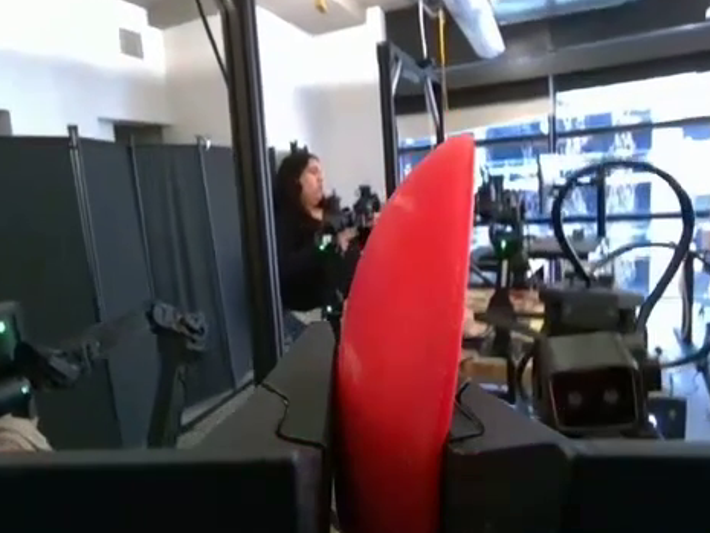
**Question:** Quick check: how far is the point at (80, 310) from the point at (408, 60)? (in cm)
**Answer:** 186 cm.

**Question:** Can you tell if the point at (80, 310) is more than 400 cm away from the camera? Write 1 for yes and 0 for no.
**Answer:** 0

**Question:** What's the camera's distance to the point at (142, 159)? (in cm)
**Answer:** 269 cm.

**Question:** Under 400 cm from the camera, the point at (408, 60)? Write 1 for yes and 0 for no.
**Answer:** 1

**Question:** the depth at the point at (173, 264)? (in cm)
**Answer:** 285 cm.

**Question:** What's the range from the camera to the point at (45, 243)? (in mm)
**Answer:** 2099 mm.

